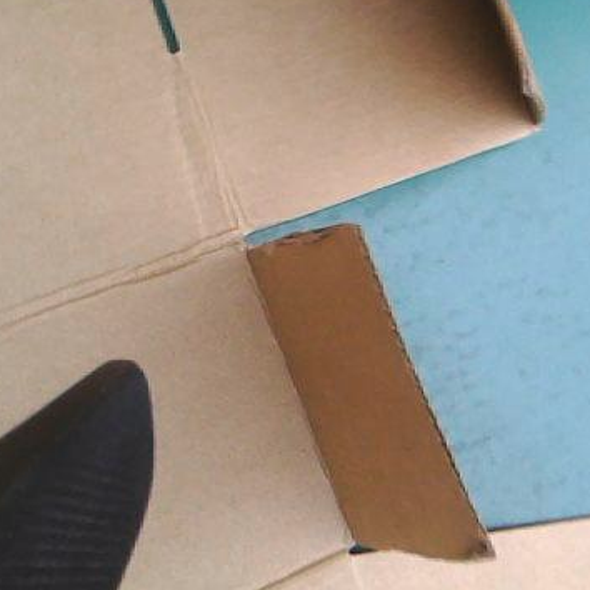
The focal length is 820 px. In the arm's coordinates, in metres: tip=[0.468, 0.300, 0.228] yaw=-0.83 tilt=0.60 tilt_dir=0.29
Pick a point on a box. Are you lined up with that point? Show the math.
Box: pixel (134, 57)
Going straight down, the gripper lands at: (254, 378)
Offset right in the picture ≈ -0.044 m
Offset up in the picture ≈ 0.100 m
Picture right, in the arm's axes = (cos(yaw), sin(yaw)) = (cos(-0.83), sin(-0.83)) = (0.675, -0.738)
Picture up, in the arm's axes = (-sin(yaw), cos(yaw)) = (0.738, 0.675)
Move = offset right · picture right + offset up · picture up = -0.044 · (0.675, -0.738) + 0.100 · (0.738, 0.675) = (0.044, 0.100) m
Target = tip + move = (0.468, 0.300) + (0.044, 0.100) = (0.512, 0.400) m
Length of the move = √(0.044² + 0.100²) = 0.109 m
Lined up (within 0.02 m)? 0.109 ≥ 0.02, so no
